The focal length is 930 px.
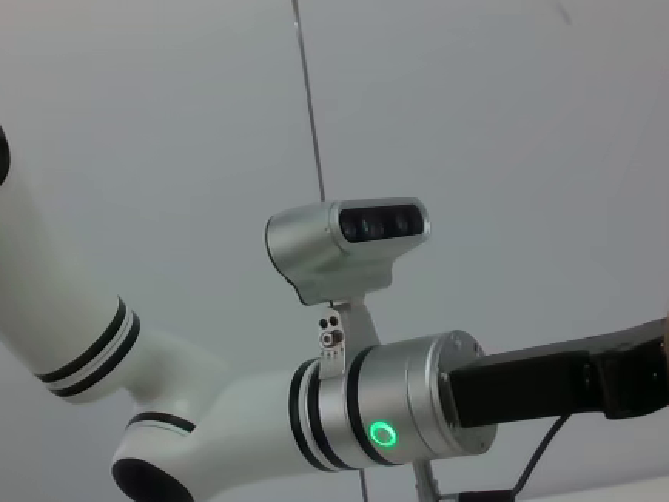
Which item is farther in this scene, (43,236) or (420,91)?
(420,91)

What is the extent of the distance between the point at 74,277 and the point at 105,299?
0.081 ft

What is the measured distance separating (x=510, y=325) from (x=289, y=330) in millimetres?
196

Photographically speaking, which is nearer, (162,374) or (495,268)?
(162,374)

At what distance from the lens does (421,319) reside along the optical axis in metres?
0.819

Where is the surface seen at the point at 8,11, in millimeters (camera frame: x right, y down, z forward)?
(-271, -199, 777)

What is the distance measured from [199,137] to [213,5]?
0.368 ft

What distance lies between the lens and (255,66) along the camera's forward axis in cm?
79.9

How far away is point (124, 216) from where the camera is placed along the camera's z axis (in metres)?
0.789

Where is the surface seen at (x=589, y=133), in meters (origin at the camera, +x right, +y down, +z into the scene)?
(0.224, -0.104, 0.839)

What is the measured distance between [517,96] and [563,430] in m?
0.299

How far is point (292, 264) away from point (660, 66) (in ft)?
1.670

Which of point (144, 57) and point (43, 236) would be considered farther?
point (144, 57)

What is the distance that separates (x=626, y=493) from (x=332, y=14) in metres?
0.490

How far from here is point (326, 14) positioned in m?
0.808

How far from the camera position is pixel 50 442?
31.07 inches

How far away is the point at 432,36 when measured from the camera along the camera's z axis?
821mm

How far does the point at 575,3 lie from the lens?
0.839 meters

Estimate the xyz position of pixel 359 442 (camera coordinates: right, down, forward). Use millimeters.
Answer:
(13, 96, 466)

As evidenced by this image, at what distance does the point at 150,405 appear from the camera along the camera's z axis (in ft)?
1.757

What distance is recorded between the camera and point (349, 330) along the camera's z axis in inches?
19.23
